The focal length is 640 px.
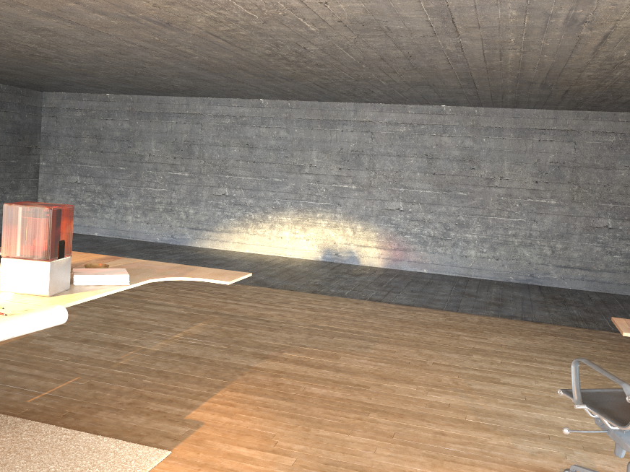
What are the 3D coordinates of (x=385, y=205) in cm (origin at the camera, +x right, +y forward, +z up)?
(111, 1011, 49)

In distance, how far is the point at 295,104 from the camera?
10379mm

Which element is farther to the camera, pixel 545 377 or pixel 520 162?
pixel 520 162

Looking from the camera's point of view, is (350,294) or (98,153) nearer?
(350,294)

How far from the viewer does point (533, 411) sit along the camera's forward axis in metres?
4.21

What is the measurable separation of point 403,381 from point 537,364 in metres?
1.33

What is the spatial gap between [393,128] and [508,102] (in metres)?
1.94

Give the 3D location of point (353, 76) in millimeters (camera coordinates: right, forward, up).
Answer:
(440, 7148, 1811)

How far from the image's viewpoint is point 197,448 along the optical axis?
11.0ft

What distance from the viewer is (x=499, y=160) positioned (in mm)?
9550

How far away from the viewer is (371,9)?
4.02 meters

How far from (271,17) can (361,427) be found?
279cm

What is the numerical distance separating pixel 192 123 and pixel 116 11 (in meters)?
6.45

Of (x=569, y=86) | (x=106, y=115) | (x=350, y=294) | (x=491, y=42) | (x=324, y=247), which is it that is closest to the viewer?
(x=491, y=42)

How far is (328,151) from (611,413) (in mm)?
7760

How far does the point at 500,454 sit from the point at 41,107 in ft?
35.7

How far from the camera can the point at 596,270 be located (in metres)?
9.32

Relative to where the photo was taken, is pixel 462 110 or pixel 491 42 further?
pixel 462 110

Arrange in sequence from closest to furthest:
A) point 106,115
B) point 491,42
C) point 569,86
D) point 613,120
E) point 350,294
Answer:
point 491,42 → point 569,86 → point 350,294 → point 613,120 → point 106,115

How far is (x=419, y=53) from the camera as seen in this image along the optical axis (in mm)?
5429

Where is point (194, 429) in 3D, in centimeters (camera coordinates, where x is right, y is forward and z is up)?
(-66, 358, -106)

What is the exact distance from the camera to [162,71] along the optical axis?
305 inches

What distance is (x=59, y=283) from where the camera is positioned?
334 centimetres
